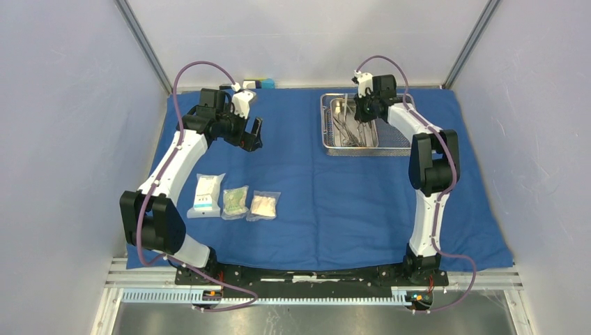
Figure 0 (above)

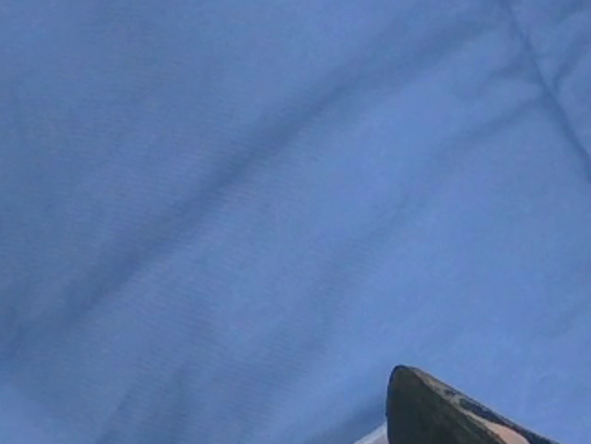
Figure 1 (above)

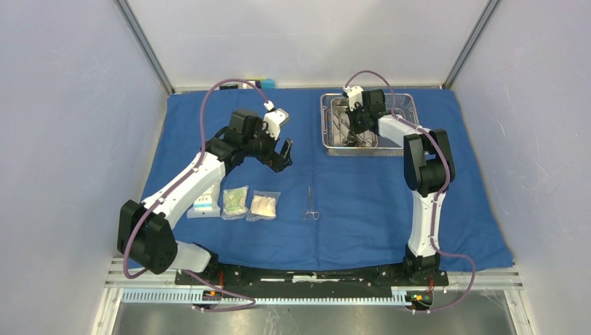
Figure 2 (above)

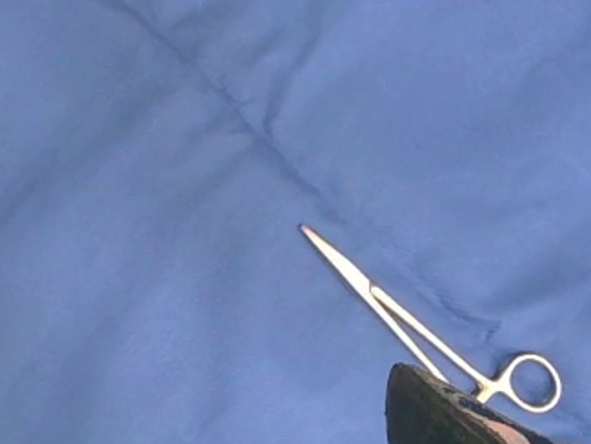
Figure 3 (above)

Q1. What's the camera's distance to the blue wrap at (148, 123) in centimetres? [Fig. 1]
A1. 30.5 centimetres.

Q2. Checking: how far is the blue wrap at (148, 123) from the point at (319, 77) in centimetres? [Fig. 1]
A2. 7.1 centimetres.

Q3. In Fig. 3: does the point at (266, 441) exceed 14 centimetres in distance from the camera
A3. Yes.

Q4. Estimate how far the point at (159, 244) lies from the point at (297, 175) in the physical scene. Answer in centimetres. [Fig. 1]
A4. 6.2 centimetres.

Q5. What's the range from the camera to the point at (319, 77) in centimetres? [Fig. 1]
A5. 32.4 centimetres.

